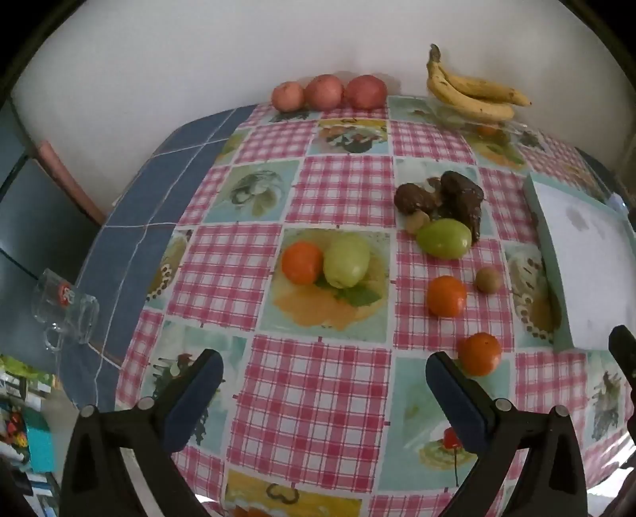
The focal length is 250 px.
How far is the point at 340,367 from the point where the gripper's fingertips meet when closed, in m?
0.071

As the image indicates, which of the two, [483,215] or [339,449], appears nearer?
[339,449]

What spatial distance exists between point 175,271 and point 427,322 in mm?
286

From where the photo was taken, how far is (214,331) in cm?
22.0

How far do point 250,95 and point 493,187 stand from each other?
0.548 meters

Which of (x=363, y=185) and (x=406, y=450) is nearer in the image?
(x=406, y=450)

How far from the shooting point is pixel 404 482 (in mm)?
134

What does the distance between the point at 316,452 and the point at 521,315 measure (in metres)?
0.225

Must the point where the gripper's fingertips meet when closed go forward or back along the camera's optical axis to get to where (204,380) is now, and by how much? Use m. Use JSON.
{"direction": "back", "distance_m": 0.049}

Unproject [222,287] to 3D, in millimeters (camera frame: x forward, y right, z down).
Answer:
(242, -105, 8)

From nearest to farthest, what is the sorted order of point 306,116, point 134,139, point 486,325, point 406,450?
point 406,450, point 486,325, point 306,116, point 134,139

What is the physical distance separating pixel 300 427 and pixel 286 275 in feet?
0.428

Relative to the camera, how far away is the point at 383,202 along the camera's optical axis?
261 mm

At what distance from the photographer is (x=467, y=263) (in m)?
0.213

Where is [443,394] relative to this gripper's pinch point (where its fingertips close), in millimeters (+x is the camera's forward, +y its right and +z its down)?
(-46, 50, 13)

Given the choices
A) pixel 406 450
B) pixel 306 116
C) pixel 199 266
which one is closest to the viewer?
pixel 406 450

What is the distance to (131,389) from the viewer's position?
7.54 inches

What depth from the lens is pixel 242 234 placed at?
0.884 ft

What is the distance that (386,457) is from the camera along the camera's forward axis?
0.484 ft

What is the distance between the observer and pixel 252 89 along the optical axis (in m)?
0.430

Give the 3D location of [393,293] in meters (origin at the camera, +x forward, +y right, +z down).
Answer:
(0.213, 0.064, 0.012)

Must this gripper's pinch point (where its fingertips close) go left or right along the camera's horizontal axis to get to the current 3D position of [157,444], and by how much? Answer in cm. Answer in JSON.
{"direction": "left", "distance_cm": 4.6}

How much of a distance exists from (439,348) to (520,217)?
0.681 ft

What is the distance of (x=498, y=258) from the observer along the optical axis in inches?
8.25

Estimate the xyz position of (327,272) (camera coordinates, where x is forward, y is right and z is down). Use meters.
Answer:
(0.202, 0.004, -0.006)

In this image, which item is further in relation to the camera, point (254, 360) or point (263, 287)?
point (263, 287)

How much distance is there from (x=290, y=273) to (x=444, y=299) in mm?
131
